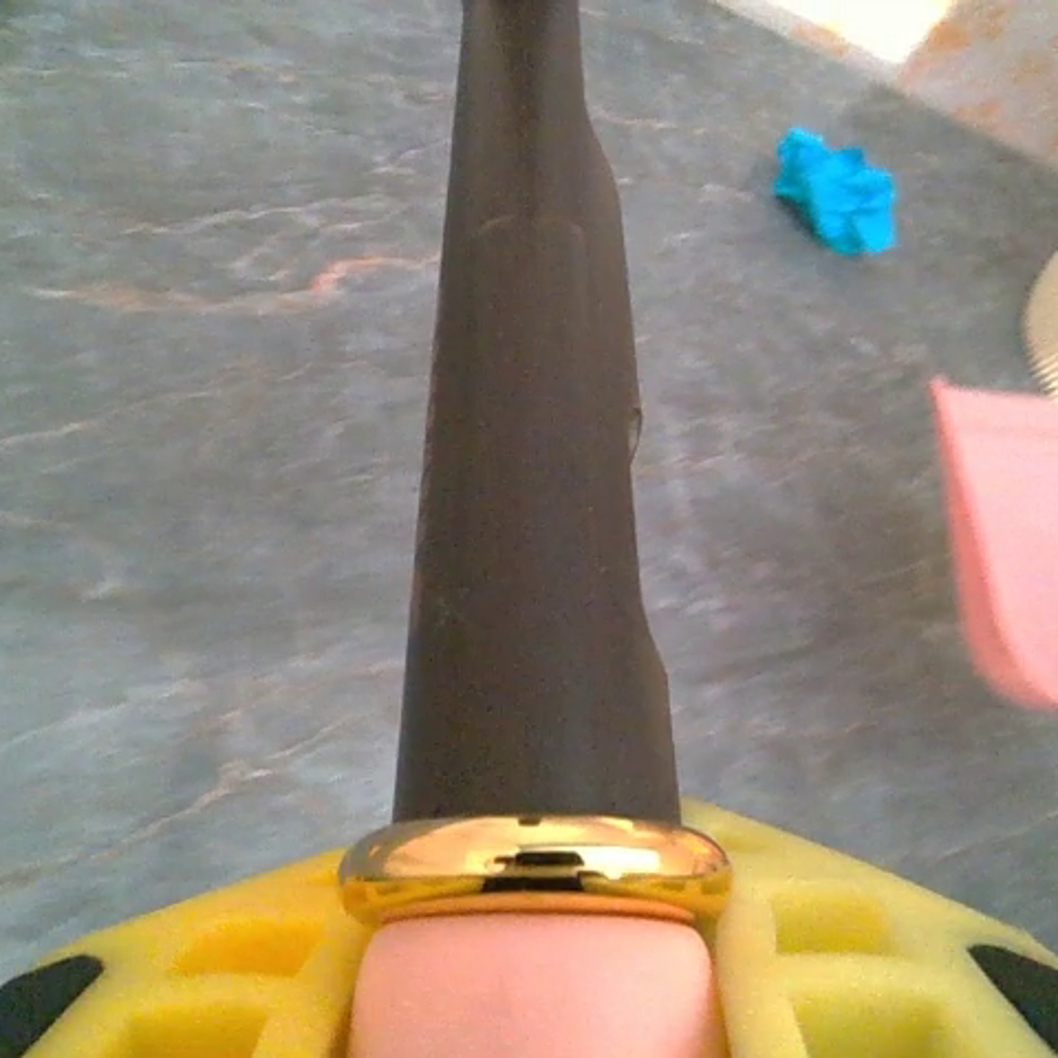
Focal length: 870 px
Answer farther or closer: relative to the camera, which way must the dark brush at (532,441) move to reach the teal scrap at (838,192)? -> farther
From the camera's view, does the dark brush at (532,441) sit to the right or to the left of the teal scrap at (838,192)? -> left
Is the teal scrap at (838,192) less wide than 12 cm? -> yes
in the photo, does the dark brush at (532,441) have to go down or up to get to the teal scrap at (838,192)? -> up
